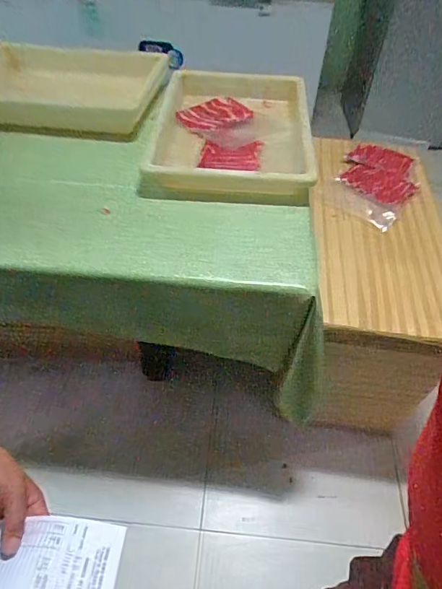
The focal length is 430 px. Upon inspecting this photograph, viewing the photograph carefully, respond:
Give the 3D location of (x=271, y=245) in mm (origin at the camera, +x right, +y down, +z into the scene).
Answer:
(111, -109, 938)

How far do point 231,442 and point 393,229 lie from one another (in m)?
0.80

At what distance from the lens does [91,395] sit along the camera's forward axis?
1243mm

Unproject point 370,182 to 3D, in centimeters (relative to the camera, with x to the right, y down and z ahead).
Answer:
(45.9, -34.2, 130.3)

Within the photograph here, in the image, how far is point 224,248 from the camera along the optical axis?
0.92 metres

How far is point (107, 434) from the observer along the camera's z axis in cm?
127.3

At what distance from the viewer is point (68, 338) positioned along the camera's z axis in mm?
1127

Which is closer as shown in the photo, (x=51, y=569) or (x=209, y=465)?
(x=51, y=569)

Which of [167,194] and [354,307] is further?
[354,307]

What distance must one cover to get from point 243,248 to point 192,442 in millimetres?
689

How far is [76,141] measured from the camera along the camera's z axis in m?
1.15

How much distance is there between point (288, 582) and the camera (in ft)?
3.84

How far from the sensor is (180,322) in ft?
3.17

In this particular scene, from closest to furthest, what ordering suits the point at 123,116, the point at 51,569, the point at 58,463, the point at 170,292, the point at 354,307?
1. the point at 51,569
2. the point at 170,292
3. the point at 123,116
4. the point at 58,463
5. the point at 354,307

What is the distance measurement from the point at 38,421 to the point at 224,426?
54.0 cm

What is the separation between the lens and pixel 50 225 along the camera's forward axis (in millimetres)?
903

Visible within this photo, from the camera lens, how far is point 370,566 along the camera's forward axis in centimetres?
65.8

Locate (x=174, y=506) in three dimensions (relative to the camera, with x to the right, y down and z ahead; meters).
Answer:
(-0.134, 0.609, 1.221)

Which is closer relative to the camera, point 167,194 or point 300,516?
point 167,194

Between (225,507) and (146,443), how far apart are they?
298 mm

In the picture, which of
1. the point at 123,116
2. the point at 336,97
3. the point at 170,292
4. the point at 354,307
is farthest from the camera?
the point at 336,97

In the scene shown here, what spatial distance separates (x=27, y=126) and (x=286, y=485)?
4.114 ft

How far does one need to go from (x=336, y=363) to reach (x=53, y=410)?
31.48 inches
